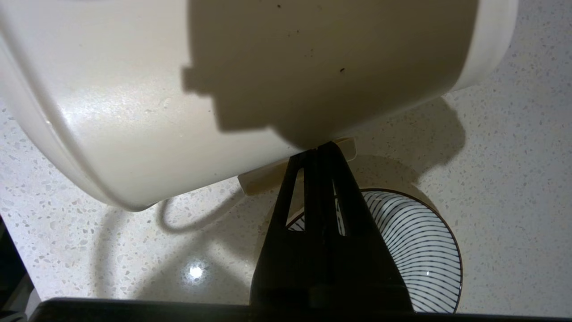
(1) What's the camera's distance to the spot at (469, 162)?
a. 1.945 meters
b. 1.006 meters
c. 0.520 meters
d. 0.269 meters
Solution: d
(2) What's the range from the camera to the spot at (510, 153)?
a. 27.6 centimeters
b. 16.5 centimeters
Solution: a
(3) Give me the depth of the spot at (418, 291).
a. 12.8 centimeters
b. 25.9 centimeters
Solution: b
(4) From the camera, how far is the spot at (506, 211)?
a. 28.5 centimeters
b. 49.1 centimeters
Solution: a
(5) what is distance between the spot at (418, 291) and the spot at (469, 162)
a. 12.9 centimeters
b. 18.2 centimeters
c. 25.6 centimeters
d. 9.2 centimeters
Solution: a
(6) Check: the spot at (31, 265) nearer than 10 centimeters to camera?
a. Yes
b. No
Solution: b
